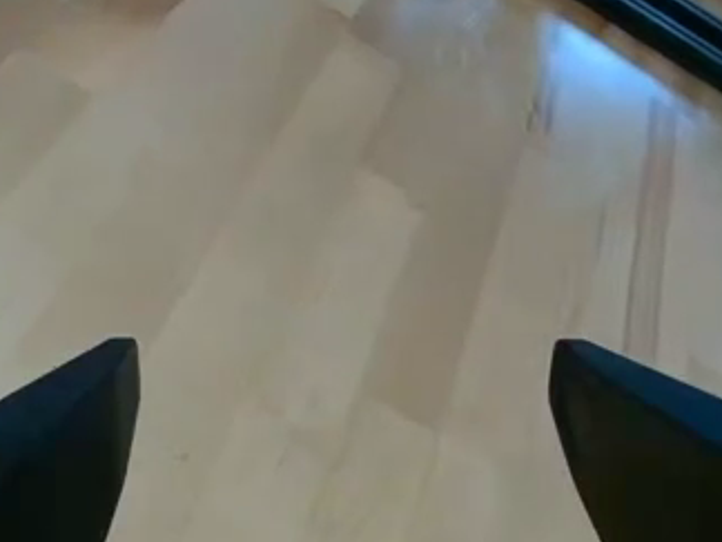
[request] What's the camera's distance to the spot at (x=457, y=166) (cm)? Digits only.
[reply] 45.8
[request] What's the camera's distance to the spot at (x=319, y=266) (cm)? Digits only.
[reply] 37.3
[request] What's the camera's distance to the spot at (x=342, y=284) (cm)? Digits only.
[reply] 37.4
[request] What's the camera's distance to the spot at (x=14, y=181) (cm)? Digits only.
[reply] 31.8
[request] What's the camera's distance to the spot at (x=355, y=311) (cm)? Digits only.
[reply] 37.0
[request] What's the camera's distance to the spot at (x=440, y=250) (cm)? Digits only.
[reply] 41.6
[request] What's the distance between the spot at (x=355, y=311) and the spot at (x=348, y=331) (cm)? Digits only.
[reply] 1.3
